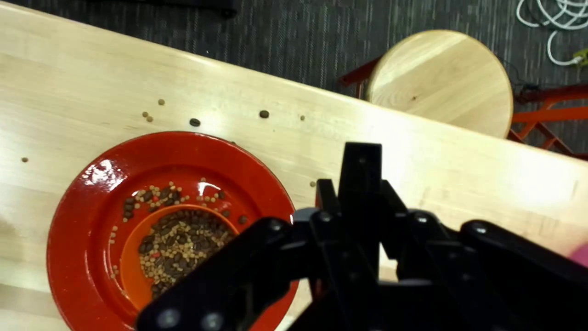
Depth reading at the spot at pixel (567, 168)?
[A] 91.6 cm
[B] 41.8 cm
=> B
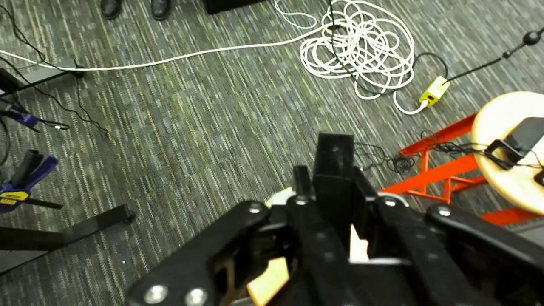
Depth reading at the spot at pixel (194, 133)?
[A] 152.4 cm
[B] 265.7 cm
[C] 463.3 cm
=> A
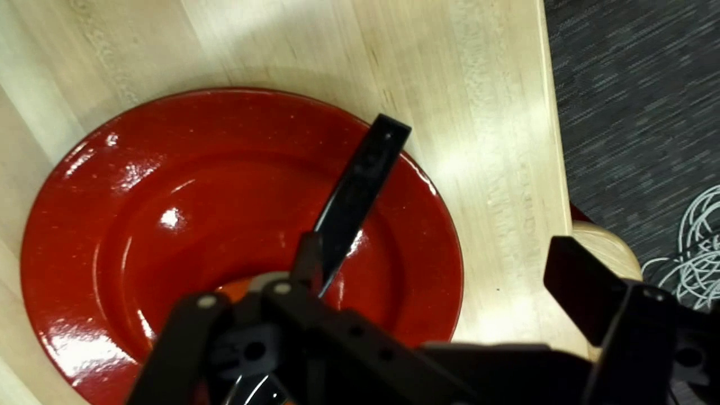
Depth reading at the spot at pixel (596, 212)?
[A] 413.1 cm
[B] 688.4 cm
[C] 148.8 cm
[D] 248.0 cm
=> C
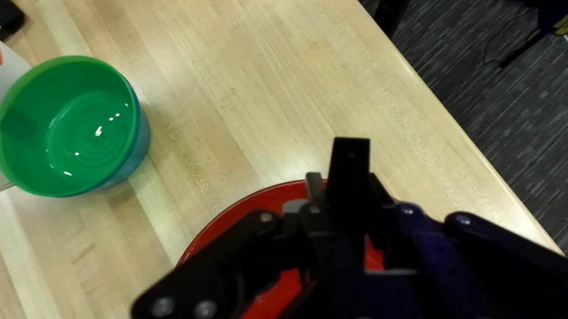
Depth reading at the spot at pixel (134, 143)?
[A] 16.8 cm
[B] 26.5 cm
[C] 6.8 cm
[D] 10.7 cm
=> B
